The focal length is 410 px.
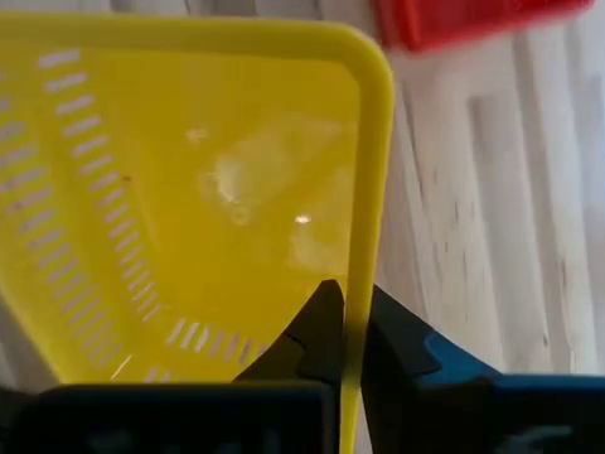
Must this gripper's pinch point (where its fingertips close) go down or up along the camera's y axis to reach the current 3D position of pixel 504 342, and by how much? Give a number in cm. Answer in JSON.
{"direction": "down", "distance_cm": 7.8}

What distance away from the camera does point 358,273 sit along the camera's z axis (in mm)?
83

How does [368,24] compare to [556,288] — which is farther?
[556,288]

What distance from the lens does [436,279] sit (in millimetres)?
320

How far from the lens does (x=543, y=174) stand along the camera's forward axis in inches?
12.57

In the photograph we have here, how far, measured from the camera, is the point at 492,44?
0.295 m

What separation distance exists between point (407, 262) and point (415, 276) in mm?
13

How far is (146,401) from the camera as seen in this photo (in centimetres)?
3.5

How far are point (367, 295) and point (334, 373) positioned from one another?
27 mm

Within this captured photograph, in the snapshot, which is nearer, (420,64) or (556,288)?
(420,64)

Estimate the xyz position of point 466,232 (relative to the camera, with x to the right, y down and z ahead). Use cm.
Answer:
(12.9, 0.4, 31.7)

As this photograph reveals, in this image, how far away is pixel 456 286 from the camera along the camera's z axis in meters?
0.324

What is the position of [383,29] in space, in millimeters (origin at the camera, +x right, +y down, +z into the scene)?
(56, -136, 280)

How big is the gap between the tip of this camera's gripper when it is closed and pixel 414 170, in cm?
21.4

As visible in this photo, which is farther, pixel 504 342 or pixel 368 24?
pixel 504 342

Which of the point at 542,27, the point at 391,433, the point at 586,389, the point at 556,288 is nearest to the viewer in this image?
the point at 586,389

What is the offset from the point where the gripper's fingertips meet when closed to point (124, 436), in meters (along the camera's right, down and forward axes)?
(-0.028, 0.000, -0.073)

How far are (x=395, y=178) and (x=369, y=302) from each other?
0.745 feet

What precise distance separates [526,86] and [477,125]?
49 mm

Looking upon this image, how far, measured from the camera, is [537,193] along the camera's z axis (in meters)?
0.321

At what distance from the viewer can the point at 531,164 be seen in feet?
1.037

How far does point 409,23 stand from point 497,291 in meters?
0.222

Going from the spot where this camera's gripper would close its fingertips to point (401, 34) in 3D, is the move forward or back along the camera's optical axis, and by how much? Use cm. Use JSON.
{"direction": "forward", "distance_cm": 12.0}

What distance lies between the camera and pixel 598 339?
35.5 cm

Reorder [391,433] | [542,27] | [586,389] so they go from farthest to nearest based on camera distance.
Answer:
[542,27]
[391,433]
[586,389]

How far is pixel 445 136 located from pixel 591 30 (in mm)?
141

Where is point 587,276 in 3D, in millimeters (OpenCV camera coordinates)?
(244, 42, 342)
